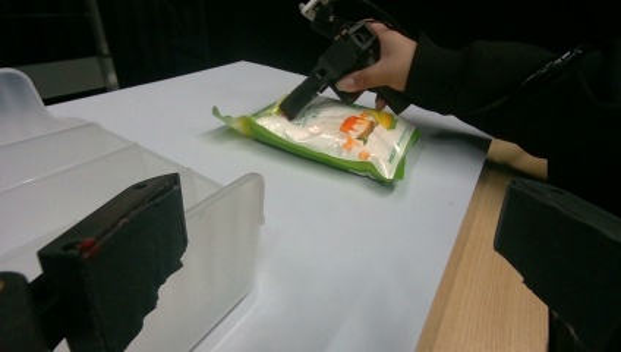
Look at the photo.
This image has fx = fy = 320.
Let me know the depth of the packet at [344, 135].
~33.3 cm.
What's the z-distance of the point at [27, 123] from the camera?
~24.7 cm.
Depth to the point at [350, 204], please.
~27.9 cm.
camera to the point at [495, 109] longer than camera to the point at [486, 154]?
No.
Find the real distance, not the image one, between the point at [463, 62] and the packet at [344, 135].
~15.1 cm.
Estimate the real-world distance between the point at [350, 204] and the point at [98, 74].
~181.2 cm.
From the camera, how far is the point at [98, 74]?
~160.3 cm.
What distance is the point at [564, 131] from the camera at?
~31.0 cm.
